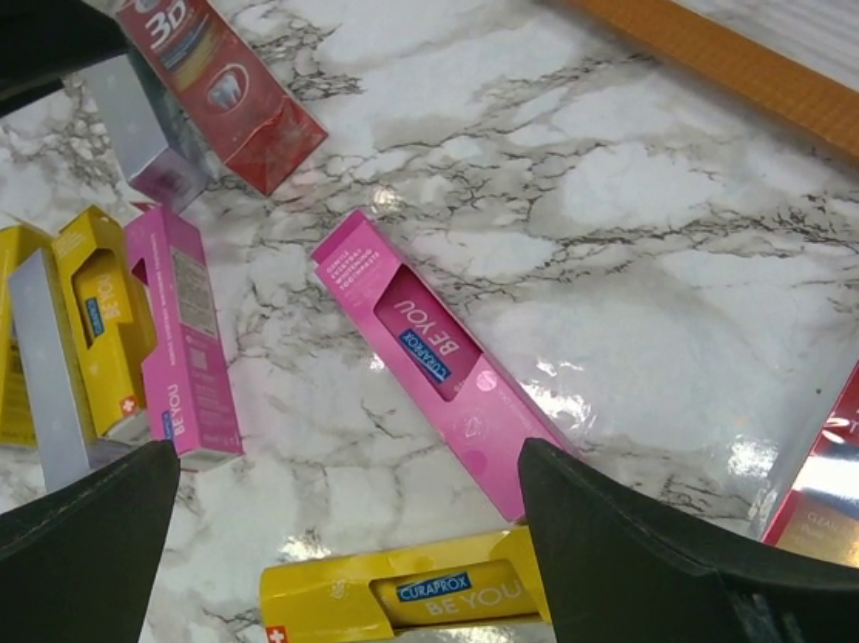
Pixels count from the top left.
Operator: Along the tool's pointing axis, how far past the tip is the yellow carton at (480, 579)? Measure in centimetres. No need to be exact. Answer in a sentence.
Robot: Moving straight along its axis, the tool tip reaches the level of the yellow carton at (480, 579) after 1 centimetre.
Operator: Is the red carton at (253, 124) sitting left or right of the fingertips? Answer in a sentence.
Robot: The red carton at (253, 124) is positioned to the gripper's left.
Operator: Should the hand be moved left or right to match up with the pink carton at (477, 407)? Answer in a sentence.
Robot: For alignment with the pink carton at (477, 407), the direction of travel is right.
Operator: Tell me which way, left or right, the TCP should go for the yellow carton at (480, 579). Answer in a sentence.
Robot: From the hand's current position, the yellow carton at (480, 579) is to the right.
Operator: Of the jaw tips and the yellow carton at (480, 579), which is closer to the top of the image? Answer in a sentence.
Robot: The jaw tips are closer to the top edge than the yellow carton at (480, 579).
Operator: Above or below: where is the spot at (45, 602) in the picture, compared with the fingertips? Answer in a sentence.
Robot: In the picture, the spot at (45, 602) is below the fingertips.
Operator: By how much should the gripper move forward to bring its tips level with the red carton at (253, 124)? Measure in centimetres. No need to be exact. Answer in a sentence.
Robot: Counting only the direction the gripper points, the red carton at (253, 124) is ahead of the jaw tips by 25 centimetres.
